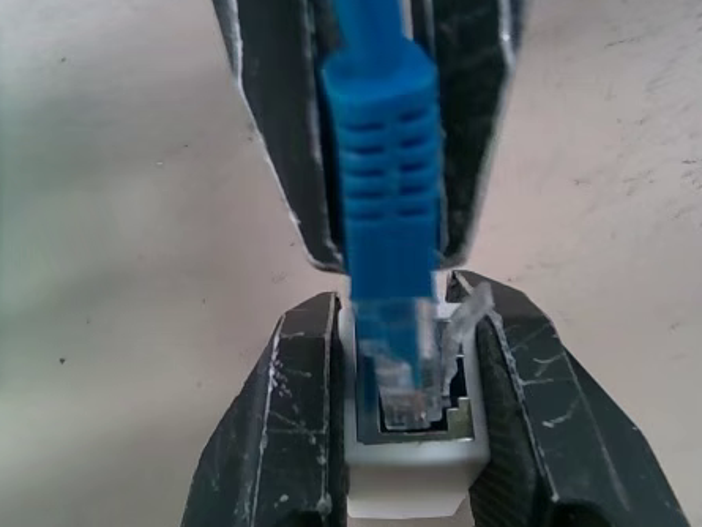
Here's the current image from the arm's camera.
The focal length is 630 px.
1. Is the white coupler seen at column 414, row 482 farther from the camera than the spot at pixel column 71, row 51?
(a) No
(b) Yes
(a)
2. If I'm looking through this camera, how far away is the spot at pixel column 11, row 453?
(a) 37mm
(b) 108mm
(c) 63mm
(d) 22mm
(b)
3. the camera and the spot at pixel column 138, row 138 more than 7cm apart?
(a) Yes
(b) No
(a)
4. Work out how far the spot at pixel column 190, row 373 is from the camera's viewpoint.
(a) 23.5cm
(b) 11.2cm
(b)
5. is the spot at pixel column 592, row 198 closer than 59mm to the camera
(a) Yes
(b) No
(b)
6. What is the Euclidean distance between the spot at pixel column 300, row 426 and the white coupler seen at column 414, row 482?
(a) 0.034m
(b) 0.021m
(b)
